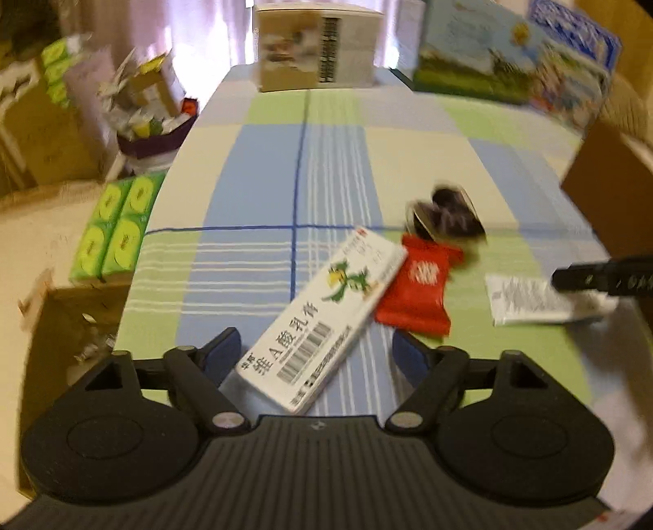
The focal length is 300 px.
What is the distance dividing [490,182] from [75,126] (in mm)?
968

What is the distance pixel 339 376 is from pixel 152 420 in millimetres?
124

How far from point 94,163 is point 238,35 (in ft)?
2.722

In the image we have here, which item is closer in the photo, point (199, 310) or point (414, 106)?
point (199, 310)

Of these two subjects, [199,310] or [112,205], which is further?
[112,205]

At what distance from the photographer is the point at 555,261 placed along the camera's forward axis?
0.739 feet

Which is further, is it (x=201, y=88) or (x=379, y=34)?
(x=201, y=88)

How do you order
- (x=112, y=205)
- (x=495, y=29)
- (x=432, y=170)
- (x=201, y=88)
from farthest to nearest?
(x=201, y=88) → (x=112, y=205) → (x=495, y=29) → (x=432, y=170)

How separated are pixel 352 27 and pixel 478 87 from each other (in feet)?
0.855

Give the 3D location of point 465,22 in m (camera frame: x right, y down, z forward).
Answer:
(0.233, -0.376, 0.328)

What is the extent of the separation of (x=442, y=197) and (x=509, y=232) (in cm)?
8.8

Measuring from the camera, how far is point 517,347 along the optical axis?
174mm

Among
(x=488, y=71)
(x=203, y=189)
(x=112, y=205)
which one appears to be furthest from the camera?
(x=112, y=205)

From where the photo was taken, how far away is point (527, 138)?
0.383m

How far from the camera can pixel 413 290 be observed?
0.180 m

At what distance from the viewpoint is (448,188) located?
0.724 ft

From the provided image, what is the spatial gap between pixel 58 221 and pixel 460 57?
3.299ft

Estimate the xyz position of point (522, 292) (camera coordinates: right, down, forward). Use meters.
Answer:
(0.158, 0.026, 0.197)

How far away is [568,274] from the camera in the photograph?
17.7 cm

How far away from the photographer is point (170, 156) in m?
0.812

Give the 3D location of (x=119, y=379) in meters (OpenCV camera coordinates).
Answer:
(-0.061, 0.037, 0.074)

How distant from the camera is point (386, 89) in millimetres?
429

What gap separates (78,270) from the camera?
402 mm
